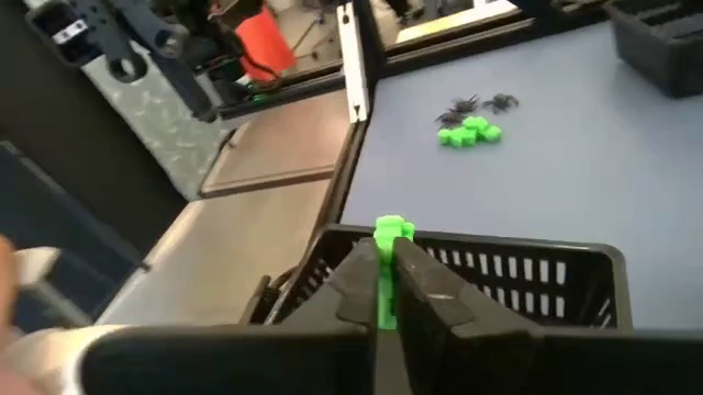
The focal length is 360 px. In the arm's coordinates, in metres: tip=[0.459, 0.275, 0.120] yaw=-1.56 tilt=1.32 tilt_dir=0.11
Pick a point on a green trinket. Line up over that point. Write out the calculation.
Green trinket: at (389, 232)
Where the gripper would land: below the picture
Offset right in the picture ≈ 0.004 m
Offset up in the picture ≈ 0.004 m
Picture right, in the arm's axes = (cos(yaw), sin(yaw)) = (cos(-1.56), sin(-1.56)) = (0.011, -1.000)
Picture up, in the arm's axes = (-sin(yaw), cos(yaw)) = (1.000, 0.011)
Move = offset right × picture right + offset up × picture up = 0.004 × (0.011, -1.000) + 0.004 × (1.000, 0.011) = (0.004, -0.004) m
New position = tip + move = (0.459, 0.275) + (0.004, -0.004) = (0.463, 0.271) m
Length of the move = √(0.004² + (-0.004)²) = 0.006 m
Lined up already (within 0.02 m)? 0.006 < 0.02, so yes
